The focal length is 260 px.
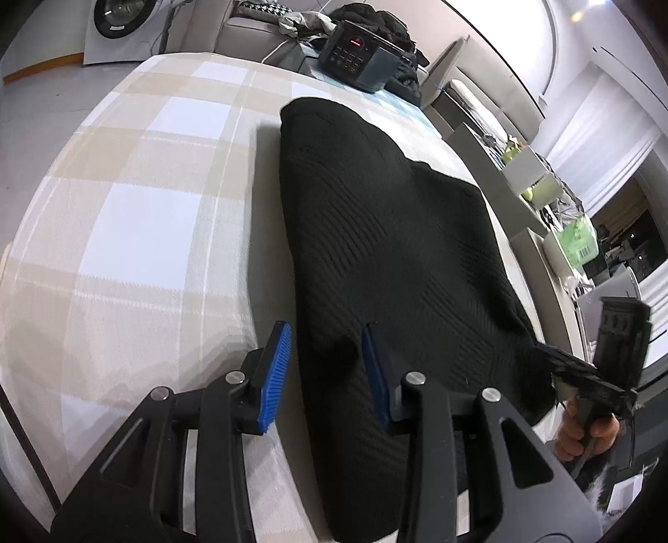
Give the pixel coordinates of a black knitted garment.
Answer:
(375, 233)

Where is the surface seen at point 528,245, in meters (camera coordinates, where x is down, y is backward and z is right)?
(-0.033, -0.385, 0.397)

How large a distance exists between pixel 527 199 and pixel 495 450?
0.89 metres

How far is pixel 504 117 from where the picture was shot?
228.8cm

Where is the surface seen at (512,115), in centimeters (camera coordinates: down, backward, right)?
(-193.9, -227.9, 246.1)

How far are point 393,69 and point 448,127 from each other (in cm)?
155.2

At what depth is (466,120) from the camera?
5.753 ft

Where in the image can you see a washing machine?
(112,25)

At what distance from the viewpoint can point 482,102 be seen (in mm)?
2101

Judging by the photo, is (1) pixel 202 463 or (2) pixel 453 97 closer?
(1) pixel 202 463

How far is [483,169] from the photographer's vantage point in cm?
65.4

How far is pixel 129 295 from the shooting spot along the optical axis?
12.3 cm

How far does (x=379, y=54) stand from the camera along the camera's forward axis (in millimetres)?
640

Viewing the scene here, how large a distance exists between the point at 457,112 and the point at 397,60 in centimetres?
160.7

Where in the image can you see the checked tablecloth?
(125,217)

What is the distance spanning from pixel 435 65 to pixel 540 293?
8.777 ft

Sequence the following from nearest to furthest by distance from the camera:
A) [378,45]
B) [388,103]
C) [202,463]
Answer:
[202,463]
[378,45]
[388,103]

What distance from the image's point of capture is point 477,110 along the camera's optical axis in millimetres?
1761

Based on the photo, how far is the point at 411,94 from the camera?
1.03 m

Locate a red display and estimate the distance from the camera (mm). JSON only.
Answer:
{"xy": [355, 43], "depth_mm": 618}

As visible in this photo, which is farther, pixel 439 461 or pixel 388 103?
pixel 388 103
